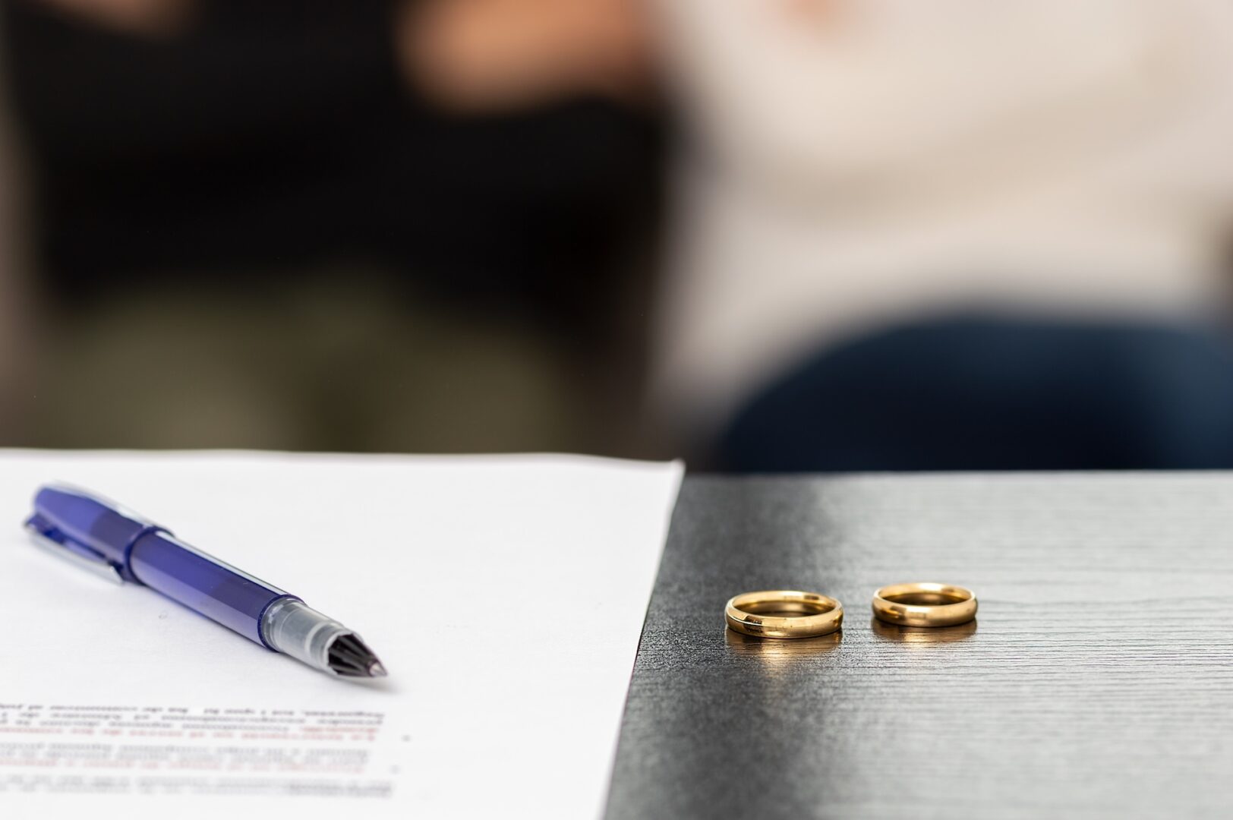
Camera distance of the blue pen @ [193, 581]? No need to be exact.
Its depth is about 39 centimetres.

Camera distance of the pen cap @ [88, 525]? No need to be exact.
Its depth is about 42 centimetres.

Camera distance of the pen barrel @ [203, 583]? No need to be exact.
Its depth is about 38 centimetres.

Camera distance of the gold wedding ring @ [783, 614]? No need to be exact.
Its depth is about 38 centimetres.

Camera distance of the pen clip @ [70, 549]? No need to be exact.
Its depth is about 43 centimetres.

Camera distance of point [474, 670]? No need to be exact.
Its depth is about 36 centimetres.

